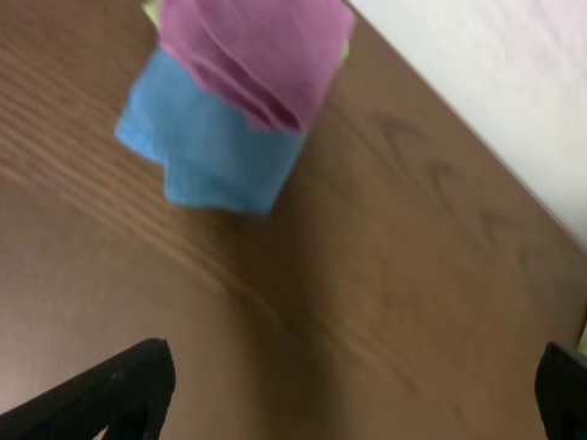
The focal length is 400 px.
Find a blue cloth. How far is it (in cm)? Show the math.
Position in the image: (228, 160)
Edges: (127, 102), (278, 193)
Apparent size = sqrt((278 - 127)^2 + (193 - 102)^2) = 176 px
Actual size ≈ 13.0 cm
Depth = focal length * actual size / apparent size = 400 * 13.0 / 176 = 29.5 cm
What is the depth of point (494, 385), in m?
0.515
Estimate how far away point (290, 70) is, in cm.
31.5
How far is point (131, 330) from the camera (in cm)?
29.8
